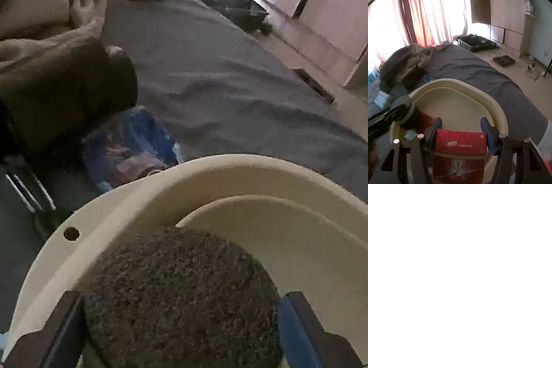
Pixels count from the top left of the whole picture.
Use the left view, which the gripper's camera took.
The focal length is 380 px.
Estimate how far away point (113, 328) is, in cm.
10.9
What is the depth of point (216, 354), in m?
0.109
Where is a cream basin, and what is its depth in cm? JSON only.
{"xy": [364, 229], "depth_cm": 22.8}
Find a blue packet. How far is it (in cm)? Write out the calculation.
Pixel: (133, 149)
Opposite edges: (83, 163), (168, 132)
Span in pixels = sqrt((168 - 83)**2 + (163 - 132)**2) = 90 px
True span ~ 6.1 cm
Depth = focal length * true span / span in pixels = 380 * 6.1 / 90 = 25.8 cm
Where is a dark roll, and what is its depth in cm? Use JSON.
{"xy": [68, 100], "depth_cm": 21.7}
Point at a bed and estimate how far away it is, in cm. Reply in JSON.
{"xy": [234, 88], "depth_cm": 34.0}
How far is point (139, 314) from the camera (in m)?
0.113
